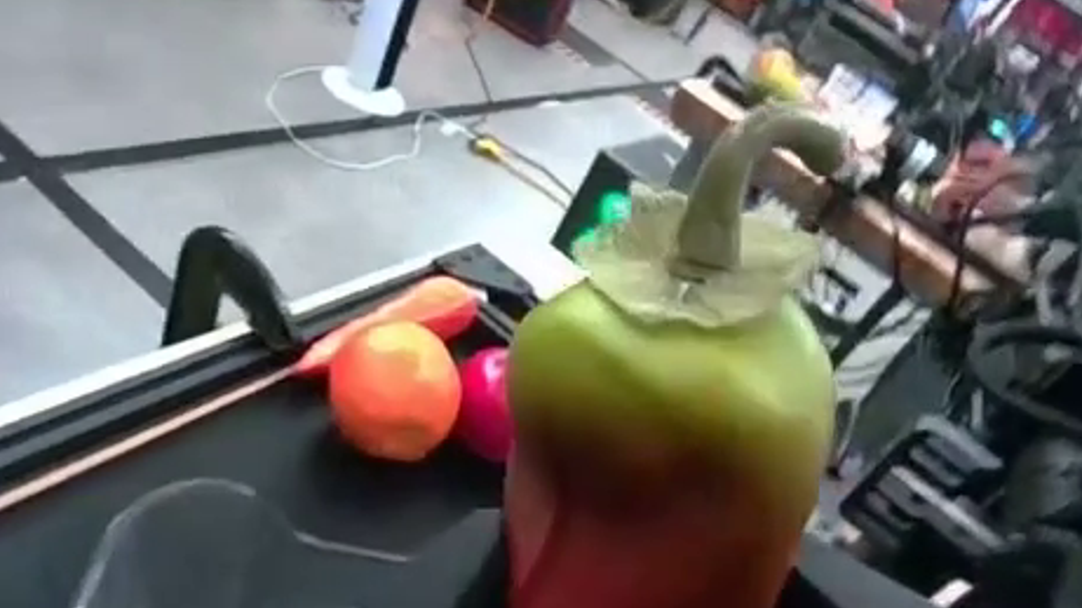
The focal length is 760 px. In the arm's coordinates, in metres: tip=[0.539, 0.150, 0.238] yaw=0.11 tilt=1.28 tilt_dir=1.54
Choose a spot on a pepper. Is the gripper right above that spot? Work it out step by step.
Pepper: at (663, 505)
Where the gripper would land: (631, 550)
Gap right in the image ≈ -0.012 m (measured parallel to the ground, though from here the point appears right of the landing spot)
Gap up in the image ≈ -0.021 m (measured parallel to the ground, though from here the point appears above the landing spot)
Image right, in the arm's axes = (cos(yaw), sin(yaw)) = (cos(0.11), sin(0.11)) = (0.994, 0.110)
Image up, in the arm's axes = (-sin(yaw), cos(yaw)) = (-0.110, 0.994)
Move = gap right × image right + gap up × image up = -0.012 × (0.994, 0.110) + (-0.021) × (-0.110, 0.994) = (-0.010, -0.022) m
Target = tip + move = (0.539, 0.150) + (-0.010, -0.022) = (0.529, 0.128) m
Distance to move = √((-0.010)² + (-0.022)²) = 0.024 m
Lined up (within 0.02 m)? 0.024 ≥ 0.02, so no
